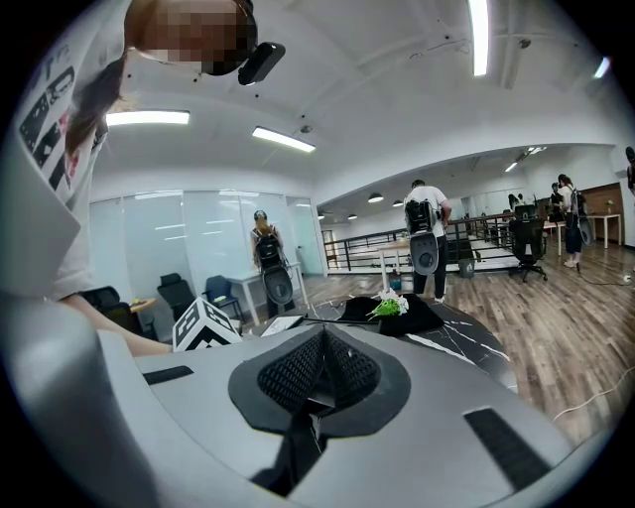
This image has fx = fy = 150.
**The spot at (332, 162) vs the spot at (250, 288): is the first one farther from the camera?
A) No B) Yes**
B

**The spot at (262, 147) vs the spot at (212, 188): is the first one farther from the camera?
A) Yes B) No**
A

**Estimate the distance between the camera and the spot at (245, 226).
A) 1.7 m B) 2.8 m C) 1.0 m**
B

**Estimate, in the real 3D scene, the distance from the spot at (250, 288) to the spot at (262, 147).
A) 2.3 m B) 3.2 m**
B

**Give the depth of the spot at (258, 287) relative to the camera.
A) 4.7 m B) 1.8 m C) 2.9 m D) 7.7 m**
C

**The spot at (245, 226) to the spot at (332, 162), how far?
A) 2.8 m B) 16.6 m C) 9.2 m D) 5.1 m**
A

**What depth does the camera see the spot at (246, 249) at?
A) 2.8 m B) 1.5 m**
A

